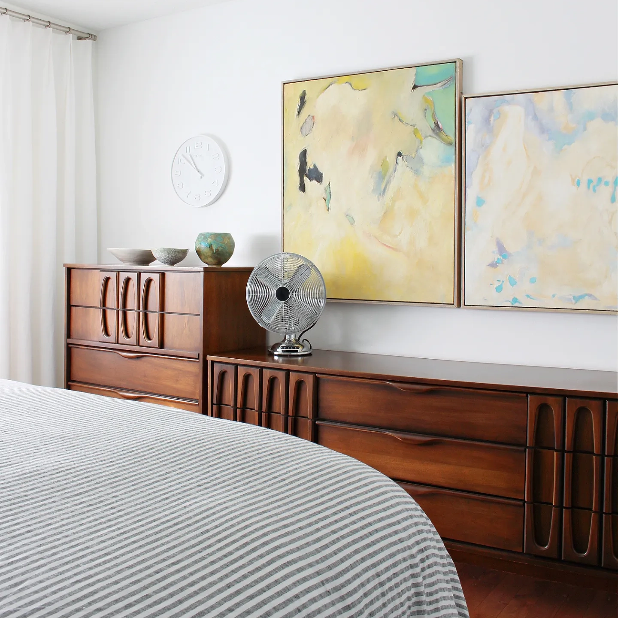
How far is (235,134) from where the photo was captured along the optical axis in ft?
11.1

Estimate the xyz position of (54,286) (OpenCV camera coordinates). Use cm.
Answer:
(-148, -13, 372)

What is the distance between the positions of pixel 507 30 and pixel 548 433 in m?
1.64

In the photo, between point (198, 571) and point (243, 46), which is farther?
point (243, 46)

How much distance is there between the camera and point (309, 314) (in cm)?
289

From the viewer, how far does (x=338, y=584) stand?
0.88 metres

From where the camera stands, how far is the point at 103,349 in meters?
3.36

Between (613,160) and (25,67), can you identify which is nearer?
(613,160)

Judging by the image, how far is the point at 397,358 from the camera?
2889 mm

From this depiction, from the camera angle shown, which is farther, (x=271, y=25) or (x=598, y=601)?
(x=271, y=25)

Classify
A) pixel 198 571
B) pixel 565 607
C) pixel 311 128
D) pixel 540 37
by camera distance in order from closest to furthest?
pixel 198 571
pixel 565 607
pixel 540 37
pixel 311 128

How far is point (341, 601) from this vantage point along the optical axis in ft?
2.84

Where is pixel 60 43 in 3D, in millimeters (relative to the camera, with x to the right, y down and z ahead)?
(-1462, -1561, 3762)

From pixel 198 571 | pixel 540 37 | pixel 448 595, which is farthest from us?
pixel 540 37

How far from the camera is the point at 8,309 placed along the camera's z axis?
350 cm

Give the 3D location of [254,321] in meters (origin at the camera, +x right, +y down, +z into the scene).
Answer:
(-0.27, 0.06, 3.22)

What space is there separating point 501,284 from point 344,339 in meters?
0.81

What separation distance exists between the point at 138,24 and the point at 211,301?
1.88m

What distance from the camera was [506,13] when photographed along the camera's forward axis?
2637 millimetres

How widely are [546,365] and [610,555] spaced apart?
79cm

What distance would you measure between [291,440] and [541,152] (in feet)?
5.84

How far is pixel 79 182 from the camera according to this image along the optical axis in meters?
3.89

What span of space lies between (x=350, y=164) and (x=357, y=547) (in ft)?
7.39
